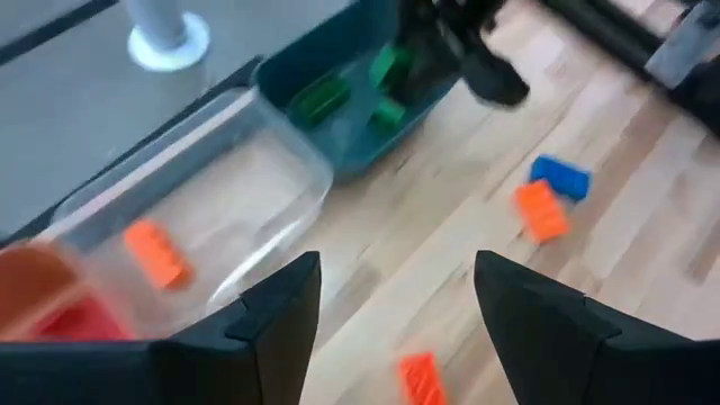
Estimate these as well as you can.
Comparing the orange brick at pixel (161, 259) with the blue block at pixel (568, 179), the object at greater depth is the blue block.
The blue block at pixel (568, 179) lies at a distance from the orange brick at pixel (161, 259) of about 44.5 centimeters.
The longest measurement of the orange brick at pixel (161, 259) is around 7.2 centimeters.
